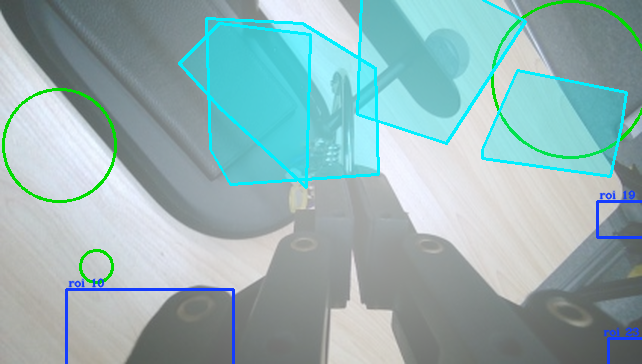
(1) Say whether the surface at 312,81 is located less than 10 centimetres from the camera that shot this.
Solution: Nope.
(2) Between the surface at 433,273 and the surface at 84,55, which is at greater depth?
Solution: The surface at 84,55.
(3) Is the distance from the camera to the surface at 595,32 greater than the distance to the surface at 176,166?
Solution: Yep.
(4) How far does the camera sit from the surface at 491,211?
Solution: Approx. 33.4 centimetres.
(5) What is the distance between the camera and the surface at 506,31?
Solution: Approx. 33.3 centimetres.
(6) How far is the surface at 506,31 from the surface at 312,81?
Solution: Approx. 20.9 centimetres.
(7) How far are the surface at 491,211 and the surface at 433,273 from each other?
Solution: Approx. 31.0 centimetres.
